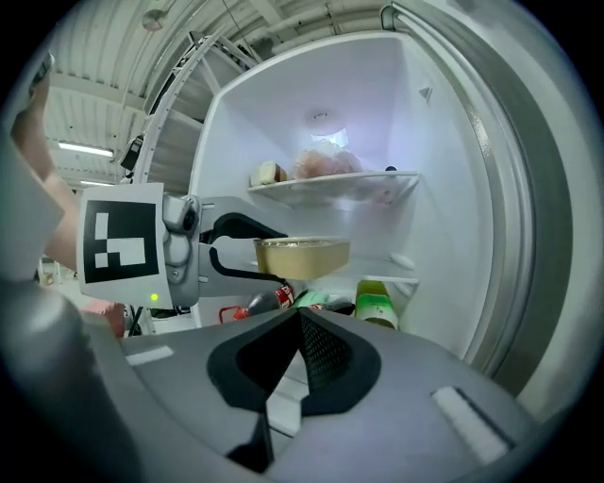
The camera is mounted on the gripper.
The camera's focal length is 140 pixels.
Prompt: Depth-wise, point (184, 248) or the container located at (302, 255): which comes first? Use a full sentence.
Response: Out of point (184, 248) and the container located at (302, 255), closest to the camera is point (184, 248).

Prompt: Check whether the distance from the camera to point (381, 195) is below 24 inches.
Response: Yep

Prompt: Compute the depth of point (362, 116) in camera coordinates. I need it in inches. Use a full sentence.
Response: In this image, the depth of point (362, 116) is roughly 11.8 inches.

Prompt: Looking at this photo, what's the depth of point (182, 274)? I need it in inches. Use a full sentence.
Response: The camera's distance to point (182, 274) comes out to 4.0 inches.

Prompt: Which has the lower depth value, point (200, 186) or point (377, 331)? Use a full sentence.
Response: Checking point (200, 186) against point (377, 331), the one with less depth is point (377, 331).

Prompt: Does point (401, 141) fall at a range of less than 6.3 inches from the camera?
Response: Nope

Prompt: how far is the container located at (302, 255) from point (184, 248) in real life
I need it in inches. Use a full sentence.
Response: The distance from point (184, 248) to the container located at (302, 255) is 4.4 inches.

